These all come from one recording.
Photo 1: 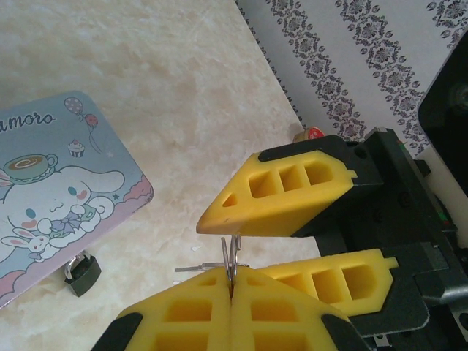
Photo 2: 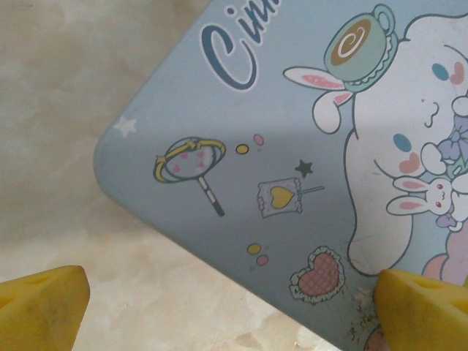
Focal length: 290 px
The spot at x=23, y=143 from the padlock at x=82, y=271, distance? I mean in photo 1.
125 mm
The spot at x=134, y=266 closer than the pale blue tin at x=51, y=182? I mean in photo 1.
No
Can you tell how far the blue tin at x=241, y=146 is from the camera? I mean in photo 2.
88 mm
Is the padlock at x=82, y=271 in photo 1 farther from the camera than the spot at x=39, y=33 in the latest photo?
Yes
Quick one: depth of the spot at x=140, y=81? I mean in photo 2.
159 mm
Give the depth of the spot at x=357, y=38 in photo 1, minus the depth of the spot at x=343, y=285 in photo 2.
541 mm
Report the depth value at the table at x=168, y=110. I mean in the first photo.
441 mm
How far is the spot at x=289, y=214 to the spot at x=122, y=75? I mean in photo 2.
124 mm
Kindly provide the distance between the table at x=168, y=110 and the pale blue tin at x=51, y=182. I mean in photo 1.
239 mm
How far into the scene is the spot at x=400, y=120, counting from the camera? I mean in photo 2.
101 mm
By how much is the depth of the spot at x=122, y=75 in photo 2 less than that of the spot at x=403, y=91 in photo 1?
455 mm
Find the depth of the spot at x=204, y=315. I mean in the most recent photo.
153 mm
